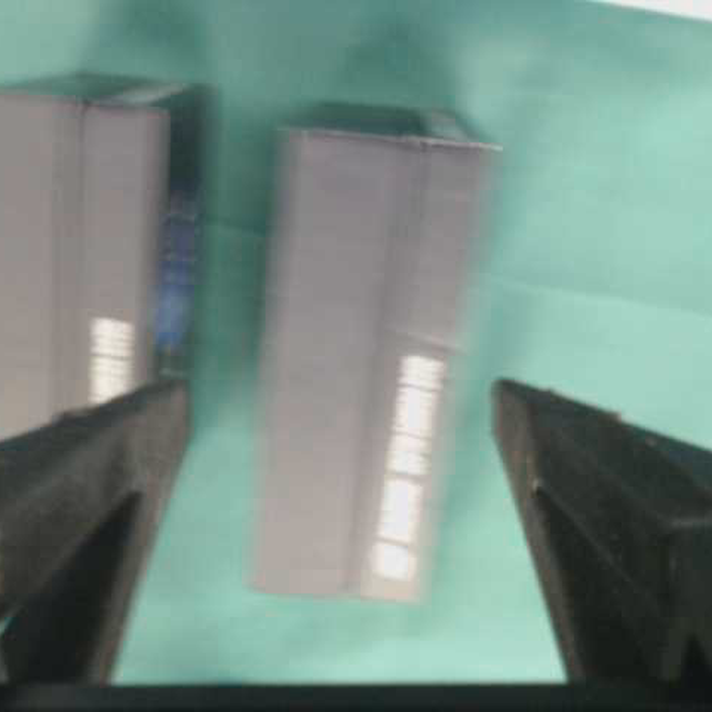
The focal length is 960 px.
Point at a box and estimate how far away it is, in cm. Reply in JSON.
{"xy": [381, 186], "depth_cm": 25.3}
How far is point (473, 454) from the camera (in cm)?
38.2
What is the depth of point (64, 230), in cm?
26.0
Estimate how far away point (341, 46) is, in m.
0.33
